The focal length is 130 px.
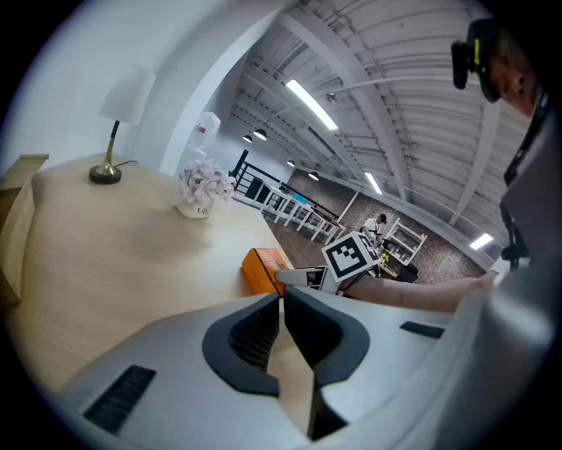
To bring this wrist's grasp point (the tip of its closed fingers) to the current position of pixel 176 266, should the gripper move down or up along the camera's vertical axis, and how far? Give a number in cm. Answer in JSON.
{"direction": "down", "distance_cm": 3.9}

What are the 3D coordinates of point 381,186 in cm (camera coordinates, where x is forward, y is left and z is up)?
(370.3, -326.2, 121.2)

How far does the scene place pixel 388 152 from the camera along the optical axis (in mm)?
2032

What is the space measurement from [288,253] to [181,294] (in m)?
2.086

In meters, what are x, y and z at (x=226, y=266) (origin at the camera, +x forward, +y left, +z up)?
(0.320, 0.147, -0.113)

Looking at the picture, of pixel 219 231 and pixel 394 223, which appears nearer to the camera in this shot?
pixel 219 231

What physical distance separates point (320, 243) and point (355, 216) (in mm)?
1802

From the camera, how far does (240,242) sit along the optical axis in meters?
0.451

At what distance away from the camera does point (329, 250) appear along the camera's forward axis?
21.4cm

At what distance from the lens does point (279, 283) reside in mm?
274

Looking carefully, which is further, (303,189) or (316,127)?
(303,189)

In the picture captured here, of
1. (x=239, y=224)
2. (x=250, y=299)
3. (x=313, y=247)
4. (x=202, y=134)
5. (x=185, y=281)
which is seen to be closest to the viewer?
(x=250, y=299)

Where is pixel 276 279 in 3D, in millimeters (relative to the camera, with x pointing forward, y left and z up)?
(279, 15, -125)

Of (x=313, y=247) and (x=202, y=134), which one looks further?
(x=313, y=247)

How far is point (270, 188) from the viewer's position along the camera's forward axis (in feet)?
9.497

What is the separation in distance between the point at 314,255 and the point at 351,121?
10.043 ft

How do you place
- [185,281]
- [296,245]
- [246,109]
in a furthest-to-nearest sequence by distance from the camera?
[246,109] → [296,245] → [185,281]

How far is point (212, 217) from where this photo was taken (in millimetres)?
486

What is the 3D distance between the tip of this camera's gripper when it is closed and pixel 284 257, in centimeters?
42.2

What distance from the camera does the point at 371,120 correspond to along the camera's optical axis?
1.575 metres

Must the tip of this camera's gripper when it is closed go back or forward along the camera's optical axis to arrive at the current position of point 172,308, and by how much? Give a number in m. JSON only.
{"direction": "forward", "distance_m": 0.051}

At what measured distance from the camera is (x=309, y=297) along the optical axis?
82 millimetres

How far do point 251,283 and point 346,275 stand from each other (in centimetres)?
22.5

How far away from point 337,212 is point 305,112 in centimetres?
340.4

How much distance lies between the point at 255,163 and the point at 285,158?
1214 mm

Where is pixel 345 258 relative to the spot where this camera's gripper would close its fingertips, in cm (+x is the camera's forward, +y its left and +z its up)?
(8.4, -9.1, -0.3)

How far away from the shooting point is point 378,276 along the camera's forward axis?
0.646 ft
